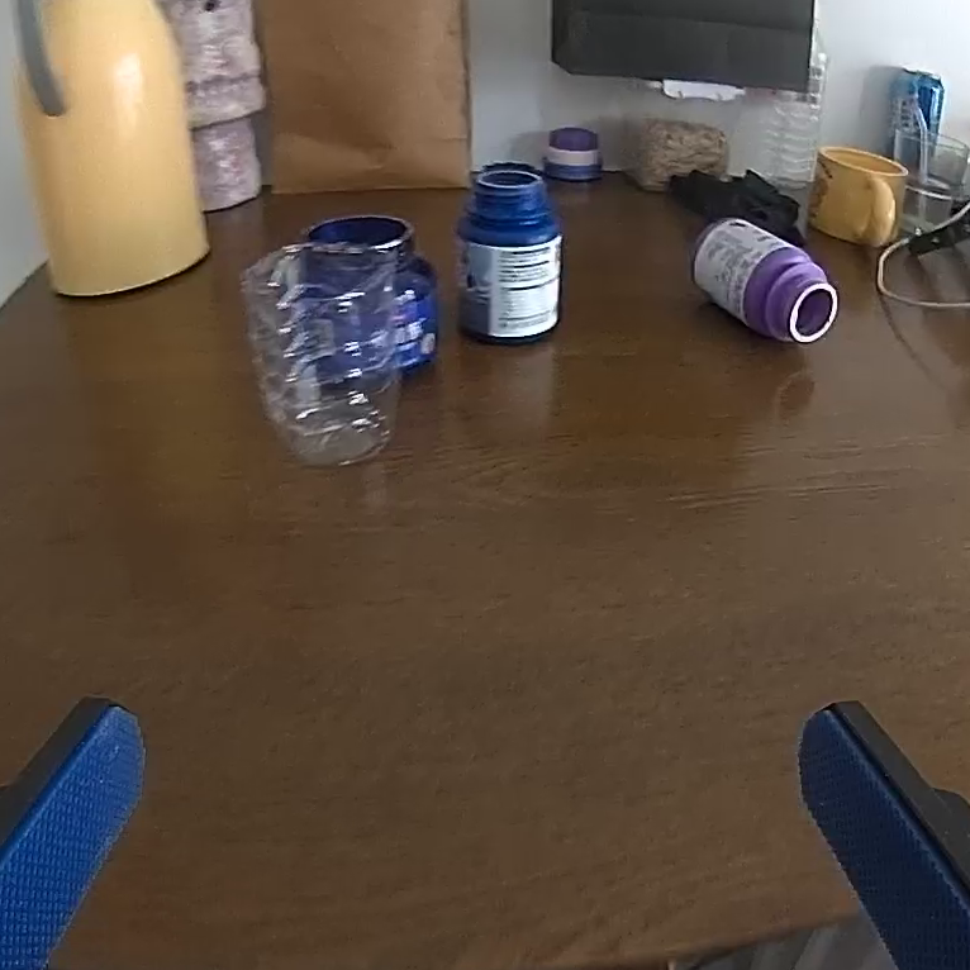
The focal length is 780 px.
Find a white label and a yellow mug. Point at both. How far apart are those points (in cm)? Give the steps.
White label: at (505, 281), depth: about 45.0 cm
Yellow mug: at (856, 190), depth: about 62.6 cm
Difference in the image plane: about 37.1 cm
Depth difference = 62.6 - 45.0 = 17.6 cm
Distance = sqrt(difference in the image plane^2 + depth difference^2) = sqrt(37.1^2 + 17.6^2) = 41.1 cm
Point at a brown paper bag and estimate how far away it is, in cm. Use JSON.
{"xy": [364, 24], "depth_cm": 66.9}
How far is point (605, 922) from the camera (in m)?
0.198
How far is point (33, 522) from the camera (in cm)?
34.2
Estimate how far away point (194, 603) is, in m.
0.302
